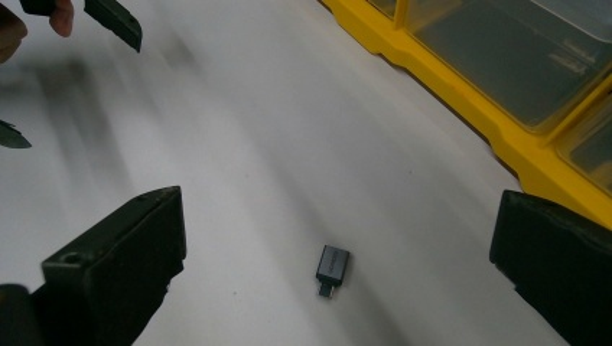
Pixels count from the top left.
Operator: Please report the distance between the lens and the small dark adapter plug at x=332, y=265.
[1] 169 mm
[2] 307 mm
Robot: [1] 169 mm
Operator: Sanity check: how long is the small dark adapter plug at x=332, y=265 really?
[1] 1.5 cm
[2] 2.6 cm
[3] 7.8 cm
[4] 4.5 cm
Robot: [2] 2.6 cm
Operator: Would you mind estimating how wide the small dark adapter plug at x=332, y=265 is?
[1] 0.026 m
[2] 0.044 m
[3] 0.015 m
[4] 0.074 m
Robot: [3] 0.015 m
